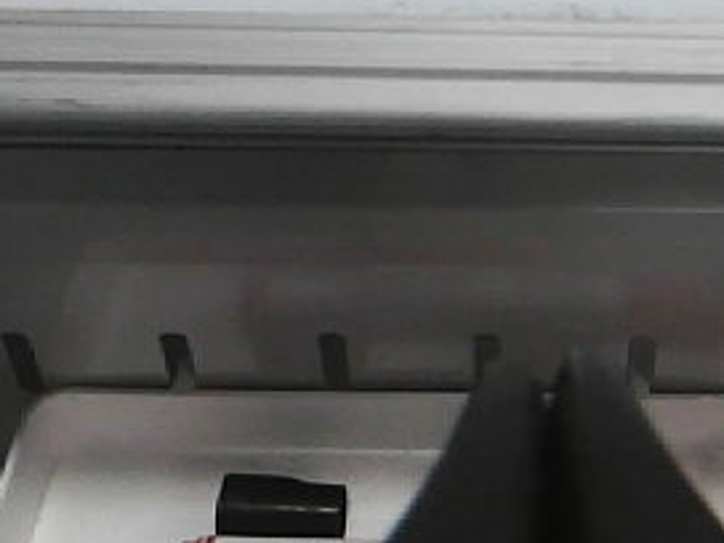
Q: Give me the range from the camera to the loose black cap at <283, 501>.
A: 35.3 cm
Q: The small white tray at <99, 451> or point <445, 177>, which one's closer?
A: Point <445, 177>
Q: Work out how far point <102, 331> is from the camera's viewpoint.
A: 36.3 cm
Q: How far would I have to move to get from point <645, 190> to the small white tray at <99, 451> in a straight line?
A: 17.7 cm
Q: As seen in the photo, which lies farther from the camera: point <653, 67> or point <145, 318>?
A: Point <145, 318>
Q: Point <288, 440> is how far from the camera?
A: 36.9 cm
Q: Of point <645, 190> and point <475, 413>, which has the smaller depth?
A: Point <475, 413>
